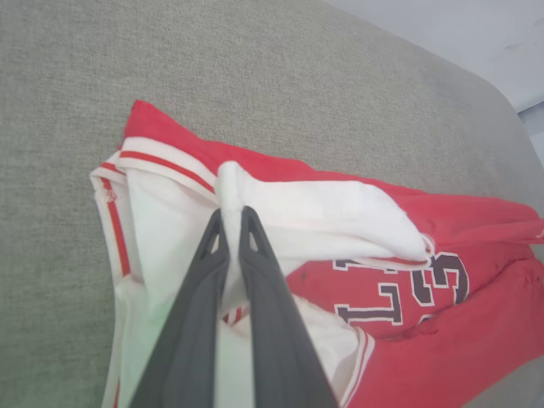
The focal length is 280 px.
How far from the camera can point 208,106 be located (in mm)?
178

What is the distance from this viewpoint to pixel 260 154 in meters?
0.185

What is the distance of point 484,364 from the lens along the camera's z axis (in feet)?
0.808

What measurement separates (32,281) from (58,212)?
3.2 cm

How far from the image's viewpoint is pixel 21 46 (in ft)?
0.431

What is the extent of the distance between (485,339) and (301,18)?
13.36 inches

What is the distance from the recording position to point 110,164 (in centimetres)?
13.5

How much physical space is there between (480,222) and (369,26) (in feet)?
0.867

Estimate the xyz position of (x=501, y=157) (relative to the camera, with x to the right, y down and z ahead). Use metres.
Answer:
(0.318, -0.064, 0.400)

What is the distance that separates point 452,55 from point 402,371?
76.0cm

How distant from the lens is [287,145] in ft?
0.658

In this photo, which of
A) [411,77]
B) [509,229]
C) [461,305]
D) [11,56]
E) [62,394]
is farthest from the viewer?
[411,77]

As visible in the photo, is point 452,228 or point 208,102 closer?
point 208,102

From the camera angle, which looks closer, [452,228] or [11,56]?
[11,56]

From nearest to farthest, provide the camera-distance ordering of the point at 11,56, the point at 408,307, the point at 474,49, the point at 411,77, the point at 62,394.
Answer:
1. the point at 62,394
2. the point at 11,56
3. the point at 408,307
4. the point at 411,77
5. the point at 474,49

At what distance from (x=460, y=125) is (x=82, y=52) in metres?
0.409

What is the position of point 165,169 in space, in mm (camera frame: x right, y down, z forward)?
(-53, -17, 132)

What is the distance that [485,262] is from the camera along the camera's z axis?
0.293 m

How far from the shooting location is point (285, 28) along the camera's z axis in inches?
9.85

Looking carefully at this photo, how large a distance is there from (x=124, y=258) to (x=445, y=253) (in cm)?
26.2

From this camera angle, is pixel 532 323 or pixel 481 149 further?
pixel 481 149

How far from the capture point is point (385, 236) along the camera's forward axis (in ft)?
0.505

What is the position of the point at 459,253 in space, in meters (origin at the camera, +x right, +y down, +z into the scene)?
(0.174, 0.046, 0.272)
